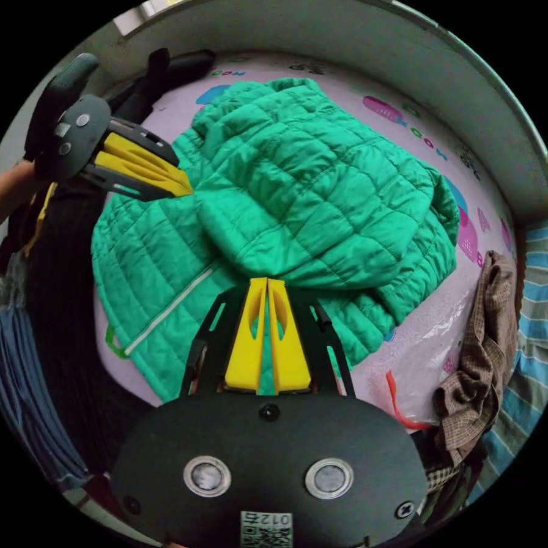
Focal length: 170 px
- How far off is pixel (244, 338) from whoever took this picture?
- about 2.9 inches
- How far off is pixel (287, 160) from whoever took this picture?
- about 7.5 inches
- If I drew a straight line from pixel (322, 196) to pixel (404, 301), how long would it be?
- about 7.0 inches
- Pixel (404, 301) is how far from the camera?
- about 7.7 inches
